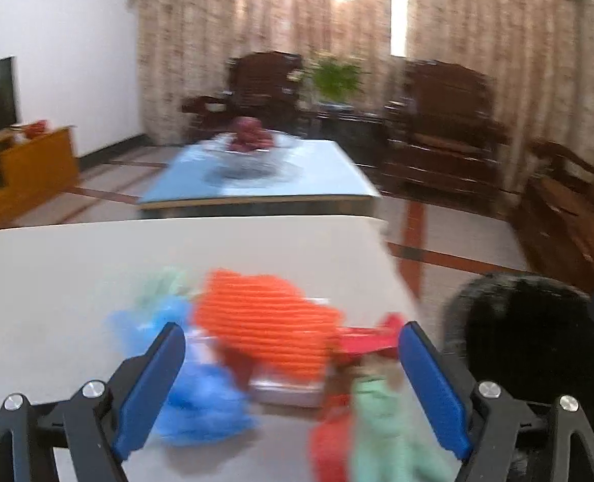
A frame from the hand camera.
Let me know the depth of the spot at pixel (304, 102). Give it in m. Tell me briefly. Somewhere near 2.71 m.
camera to the bench seen at (36, 295) distance pls
Give it in m. Tell me briefly. Around 0.37 m.
How far does the spot at pixel (366, 452) lie from the point of view of this shot, in m? Tell me briefly. The depth is 0.17 m.
What's the depth of the spot at pixel (49, 182) in this frame, in m? Tell me briefly. Somewhere near 2.15 m.
I want to know how far the spot at pixel (73, 272) is from the camera. Give it in m. Tell me briefly. Close to 0.42 m.
